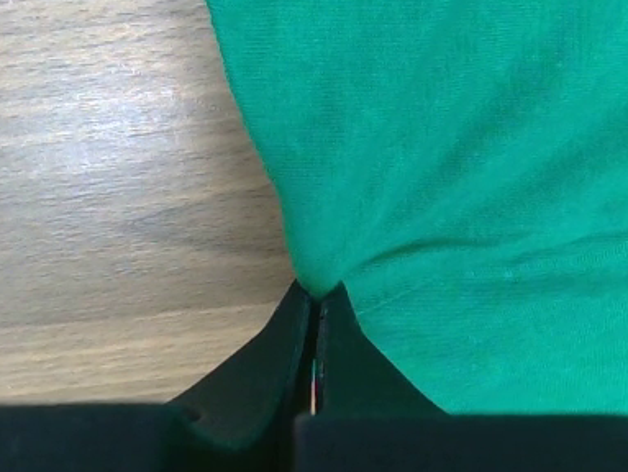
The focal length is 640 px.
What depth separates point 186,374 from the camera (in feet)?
0.570

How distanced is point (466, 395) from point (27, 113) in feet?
0.412

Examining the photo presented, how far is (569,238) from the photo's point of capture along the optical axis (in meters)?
0.150

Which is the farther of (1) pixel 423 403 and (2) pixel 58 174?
(2) pixel 58 174

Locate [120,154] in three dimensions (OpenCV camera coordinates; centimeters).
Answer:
(-4.2, -1.8, 14.1)

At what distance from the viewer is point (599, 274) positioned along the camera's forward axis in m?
0.156

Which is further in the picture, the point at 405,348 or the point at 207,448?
the point at 405,348

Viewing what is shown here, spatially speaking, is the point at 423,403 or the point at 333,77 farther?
the point at 333,77

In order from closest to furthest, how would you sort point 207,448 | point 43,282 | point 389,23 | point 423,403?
point 207,448 → point 423,403 → point 389,23 → point 43,282

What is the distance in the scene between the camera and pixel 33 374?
6.73 inches

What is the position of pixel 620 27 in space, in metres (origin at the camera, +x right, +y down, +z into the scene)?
(0.063, -0.043, 0.126)

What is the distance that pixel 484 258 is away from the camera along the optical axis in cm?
15.1

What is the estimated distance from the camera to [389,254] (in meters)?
0.148

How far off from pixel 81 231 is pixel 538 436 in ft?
0.446

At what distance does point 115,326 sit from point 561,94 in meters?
0.119

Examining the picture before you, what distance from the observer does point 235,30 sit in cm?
12.5

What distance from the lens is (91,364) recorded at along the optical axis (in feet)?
0.558

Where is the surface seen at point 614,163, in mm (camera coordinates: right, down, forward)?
(68, -16, 140)

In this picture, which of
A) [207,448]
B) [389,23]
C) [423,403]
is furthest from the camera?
[389,23]

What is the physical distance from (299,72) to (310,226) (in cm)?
3.3

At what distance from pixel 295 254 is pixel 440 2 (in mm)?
61

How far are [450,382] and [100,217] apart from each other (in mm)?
96

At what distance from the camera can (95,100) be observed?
135 millimetres
